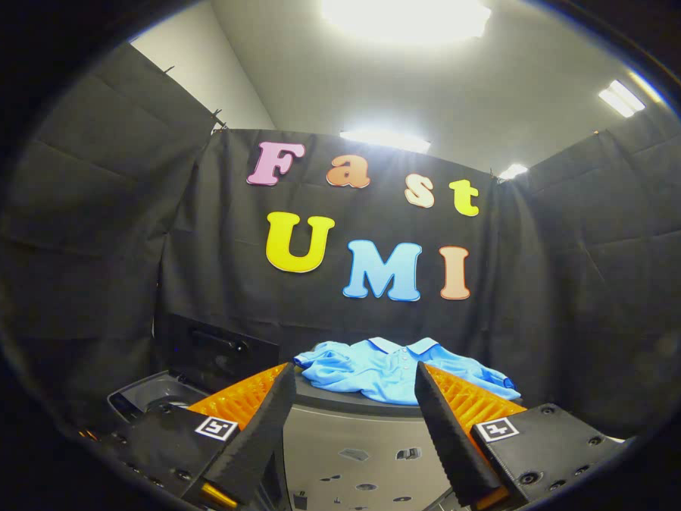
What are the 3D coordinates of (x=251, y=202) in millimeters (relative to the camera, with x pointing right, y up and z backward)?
(-451, 310, -1168)

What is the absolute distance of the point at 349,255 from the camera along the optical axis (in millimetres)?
1171

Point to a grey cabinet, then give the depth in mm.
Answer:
(356,450), 218 mm

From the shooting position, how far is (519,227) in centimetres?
105.3

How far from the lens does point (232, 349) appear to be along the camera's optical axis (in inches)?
20.66

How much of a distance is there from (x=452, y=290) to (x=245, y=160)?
1347 millimetres

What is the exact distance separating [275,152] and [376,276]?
0.943m

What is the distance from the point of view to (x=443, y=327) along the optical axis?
108.1cm

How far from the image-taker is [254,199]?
46.37 inches

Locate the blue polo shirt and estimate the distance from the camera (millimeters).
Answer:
(394, 371), 381 millimeters

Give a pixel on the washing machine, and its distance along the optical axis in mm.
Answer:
(174,386), 483 mm

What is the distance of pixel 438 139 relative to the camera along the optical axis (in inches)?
102.41

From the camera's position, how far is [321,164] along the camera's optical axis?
127.3cm

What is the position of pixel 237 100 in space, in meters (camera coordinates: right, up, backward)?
(-0.949, 1.585, -1.636)

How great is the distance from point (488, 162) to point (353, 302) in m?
3.123

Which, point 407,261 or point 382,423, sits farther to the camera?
point 407,261

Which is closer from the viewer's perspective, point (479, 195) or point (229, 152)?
point (229, 152)

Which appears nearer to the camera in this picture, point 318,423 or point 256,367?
point 318,423

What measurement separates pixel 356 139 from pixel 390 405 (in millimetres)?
1515

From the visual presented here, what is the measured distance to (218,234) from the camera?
1.081 m
